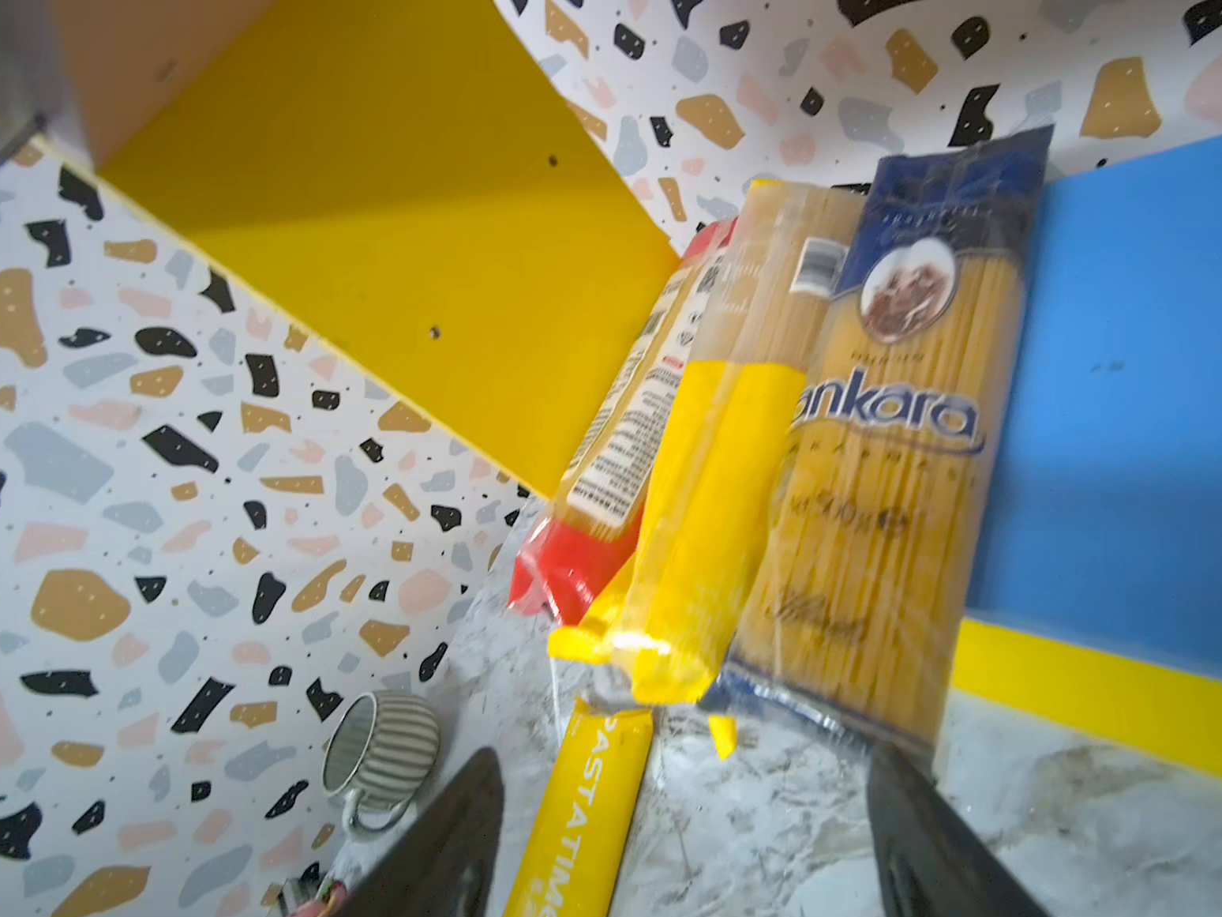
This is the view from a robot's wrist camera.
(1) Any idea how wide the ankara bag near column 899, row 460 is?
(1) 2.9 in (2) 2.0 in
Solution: (1) 2.9 in
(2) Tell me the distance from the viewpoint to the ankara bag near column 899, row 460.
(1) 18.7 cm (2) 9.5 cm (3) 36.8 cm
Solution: (1) 18.7 cm
